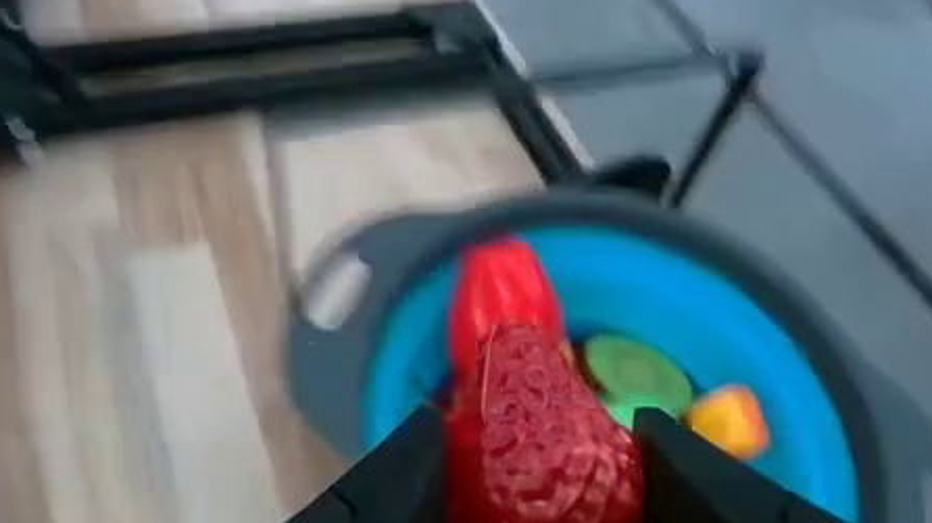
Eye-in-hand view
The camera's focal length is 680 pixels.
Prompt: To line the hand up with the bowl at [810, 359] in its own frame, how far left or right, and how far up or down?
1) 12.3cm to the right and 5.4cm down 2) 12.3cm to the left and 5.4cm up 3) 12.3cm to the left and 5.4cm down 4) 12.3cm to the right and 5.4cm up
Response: 1) 12.3cm to the right and 5.4cm down

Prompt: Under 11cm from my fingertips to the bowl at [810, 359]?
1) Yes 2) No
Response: 2) No

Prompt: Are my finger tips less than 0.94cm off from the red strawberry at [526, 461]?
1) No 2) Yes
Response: 1) No

